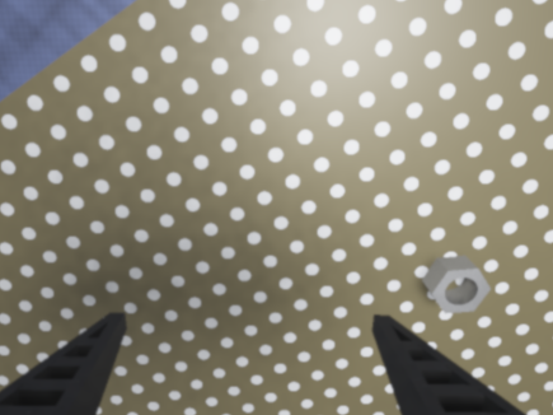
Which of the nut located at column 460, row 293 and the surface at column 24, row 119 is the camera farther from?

The nut located at column 460, row 293.

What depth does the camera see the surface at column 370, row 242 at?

About 17.2 centimetres.

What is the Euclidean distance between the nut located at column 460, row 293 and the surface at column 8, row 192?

About 18.1 centimetres.

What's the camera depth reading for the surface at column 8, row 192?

About 15.2 centimetres.

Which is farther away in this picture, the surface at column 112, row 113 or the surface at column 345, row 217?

The surface at column 345, row 217.

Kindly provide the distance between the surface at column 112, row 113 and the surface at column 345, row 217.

About 9.4 centimetres.

